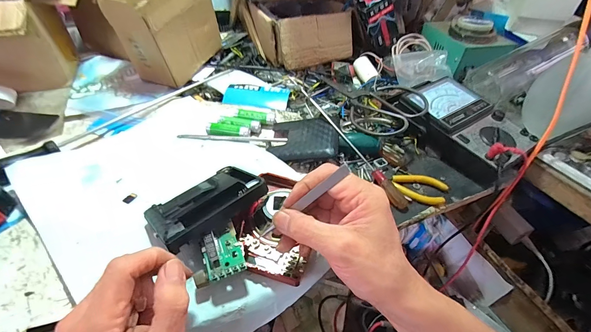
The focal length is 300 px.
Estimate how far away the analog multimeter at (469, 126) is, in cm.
43.7
